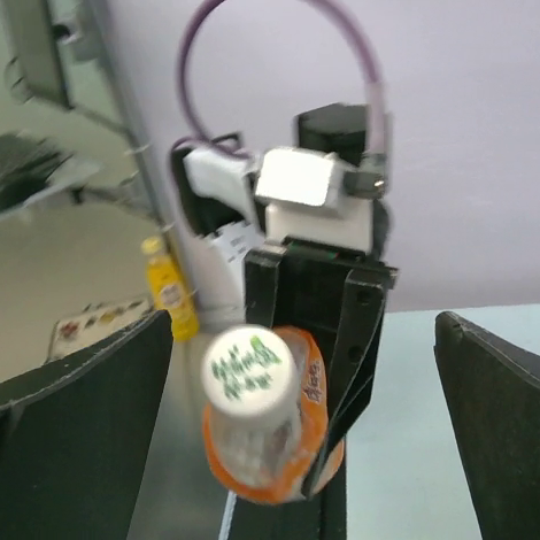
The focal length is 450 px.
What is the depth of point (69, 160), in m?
0.76
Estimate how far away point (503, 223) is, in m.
0.85
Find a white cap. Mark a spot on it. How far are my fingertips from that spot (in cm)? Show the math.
Where the fingertips would meet: at (302, 318), depth: about 14.9 cm
White cap: at (248, 367), depth: about 14.1 cm
Ahead = object depth - fingertip depth = 14.1 - 14.9 = -0.8 cm
Right of the fingertips: about -1.7 cm
Down from the fingertips: about 1.4 cm
Straight-line distance = sqrt(ahead^2 + right^2 + down^2) = sqrt((-0.8)^2 + (-1.7)^2 + 1.4^2) = 2.3 cm
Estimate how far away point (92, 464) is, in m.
0.09
